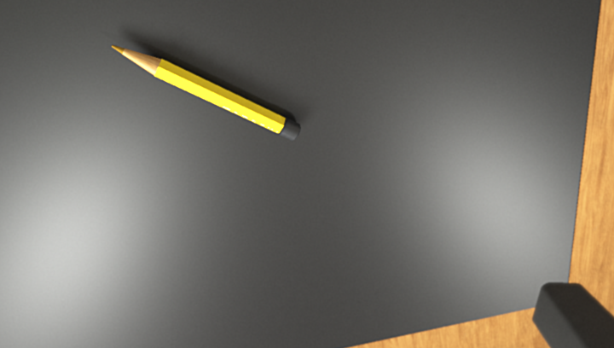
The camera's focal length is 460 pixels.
Query: Let me know the depth of the pencil near (214,93).
Result: The estimated depth of the pencil near (214,93) from the camera is 23.8 centimeters.
Query: Tell me: the surface at (399,166) or the surface at (2,41), which is nearer the camera?
Result: Measured from the camera, the closer of the surface at (399,166) and the surface at (2,41) is the surface at (2,41).
Query: Report the depth value at the surface at (354,263).
Result: In camera coordinates, the surface at (354,263) has a depth of 33.8 centimeters.
Query: What's the depth to the surface at (468,338)?
Result: Seen from the camera, the surface at (468,338) lies at a depth of 153.1 centimeters.
Query: Which of the surface at (476,304) and the surface at (397,231) is at the greater distance from the camera?
Result: Of the surface at (476,304) and the surface at (397,231), the one sitting further away is the surface at (476,304).
